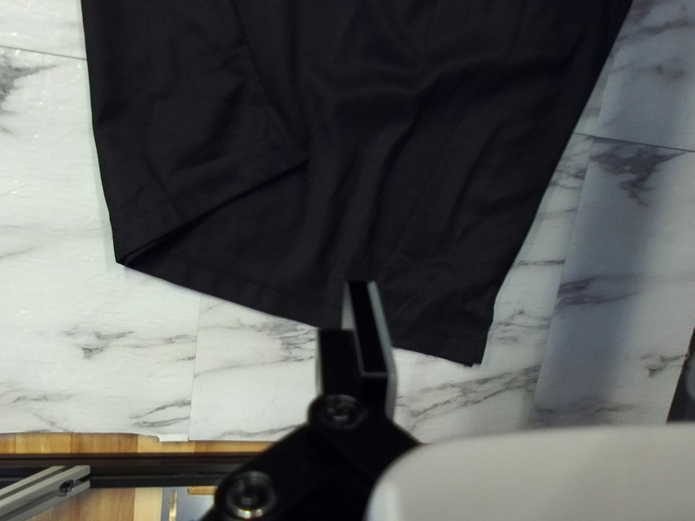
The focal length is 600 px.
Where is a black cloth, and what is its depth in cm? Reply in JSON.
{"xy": [333, 120], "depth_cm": 44.0}
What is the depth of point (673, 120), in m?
0.50
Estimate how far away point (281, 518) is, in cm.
9.3
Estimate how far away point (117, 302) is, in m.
0.44
